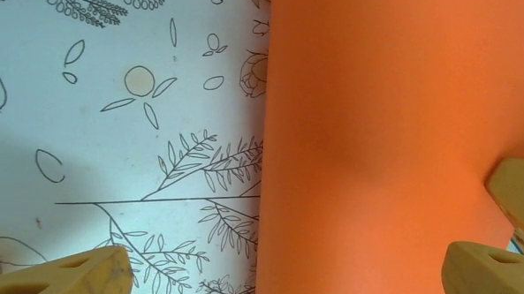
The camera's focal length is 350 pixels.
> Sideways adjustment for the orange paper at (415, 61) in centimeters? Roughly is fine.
Right 4 cm
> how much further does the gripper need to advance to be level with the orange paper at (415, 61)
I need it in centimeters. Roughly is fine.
About 5 cm
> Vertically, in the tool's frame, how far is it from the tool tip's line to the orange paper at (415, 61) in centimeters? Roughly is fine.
Up 4 cm
